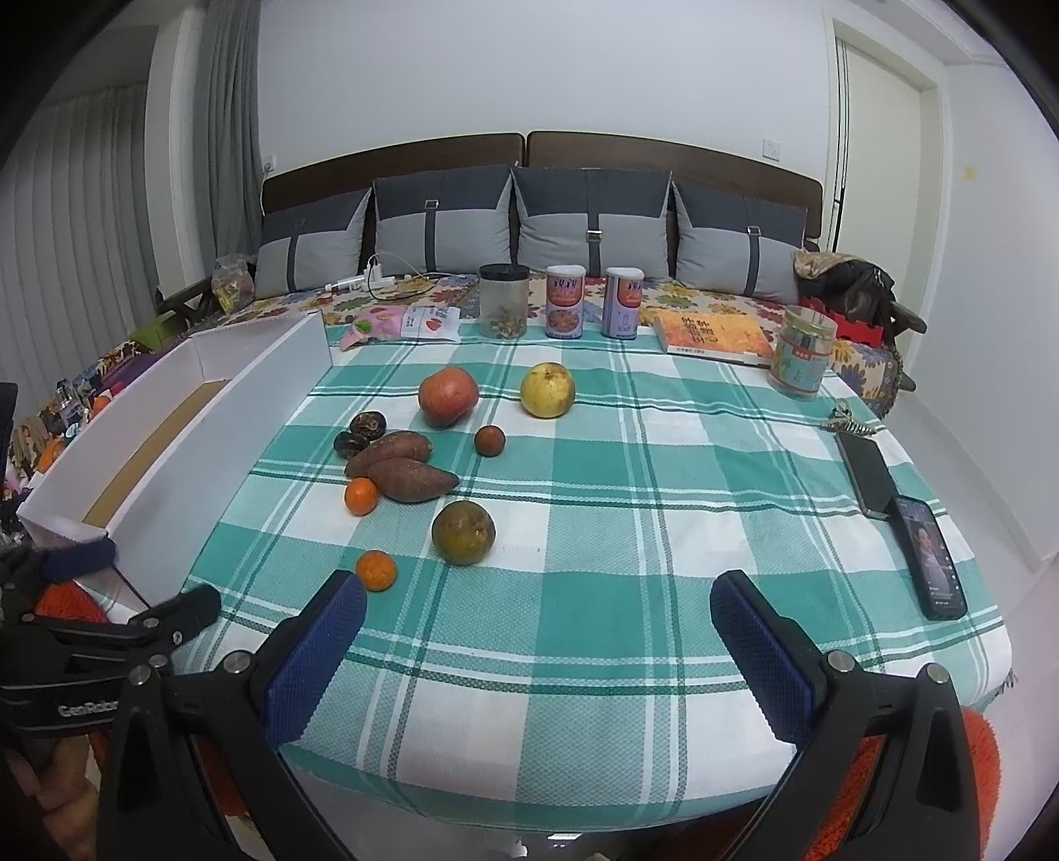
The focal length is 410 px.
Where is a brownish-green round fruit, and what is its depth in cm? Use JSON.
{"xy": [464, 533], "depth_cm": 28.9}
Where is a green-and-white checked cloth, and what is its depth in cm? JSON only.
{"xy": [560, 683], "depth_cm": 23.3}
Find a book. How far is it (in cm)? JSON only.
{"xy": [689, 333], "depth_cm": 64.5}
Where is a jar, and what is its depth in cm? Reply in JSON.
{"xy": [502, 282], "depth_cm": 61.6}
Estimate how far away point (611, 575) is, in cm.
30.1
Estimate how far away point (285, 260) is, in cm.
130.0
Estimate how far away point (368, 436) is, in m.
0.432
